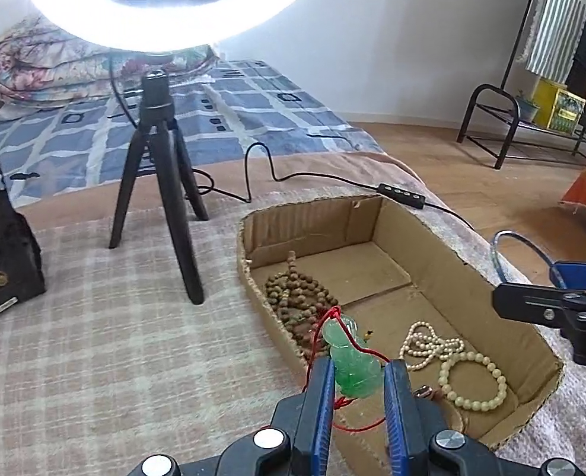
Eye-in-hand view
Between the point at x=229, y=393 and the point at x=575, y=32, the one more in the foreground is the point at x=229, y=393.
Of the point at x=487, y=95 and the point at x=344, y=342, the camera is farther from the point at x=487, y=95.
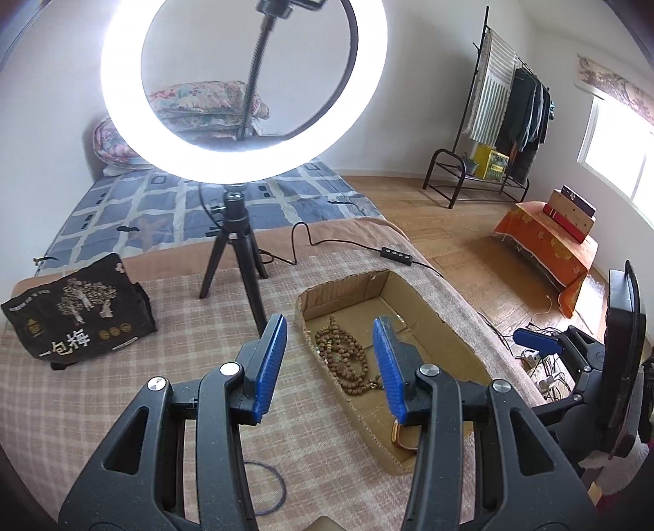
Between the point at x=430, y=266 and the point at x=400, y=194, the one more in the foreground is the point at x=430, y=266.
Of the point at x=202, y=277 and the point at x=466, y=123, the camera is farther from the point at x=466, y=123.
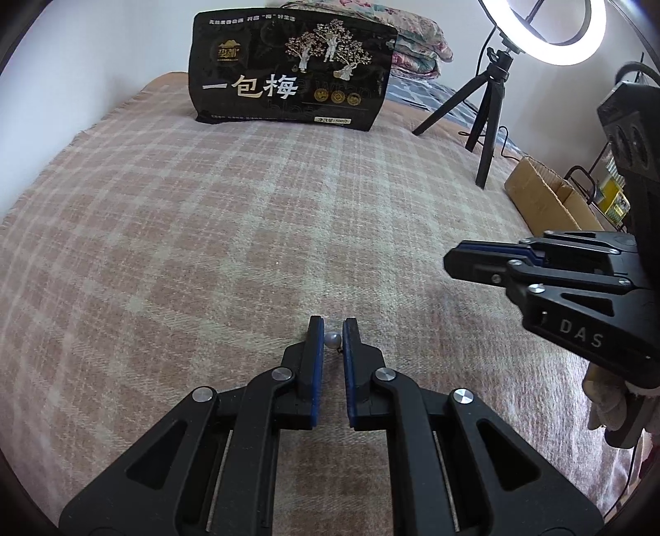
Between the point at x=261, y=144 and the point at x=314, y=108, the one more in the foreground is the point at x=261, y=144.
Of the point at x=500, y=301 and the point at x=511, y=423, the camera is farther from the point at x=500, y=301.
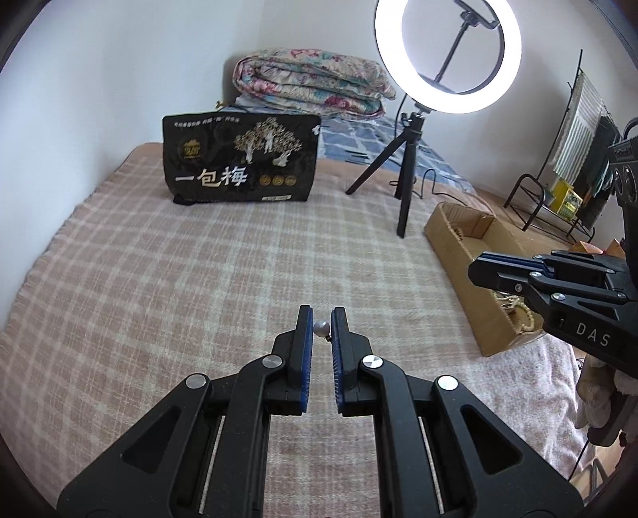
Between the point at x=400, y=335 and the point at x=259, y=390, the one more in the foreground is the point at x=259, y=390.
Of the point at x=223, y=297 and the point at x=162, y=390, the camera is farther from the point at x=223, y=297.
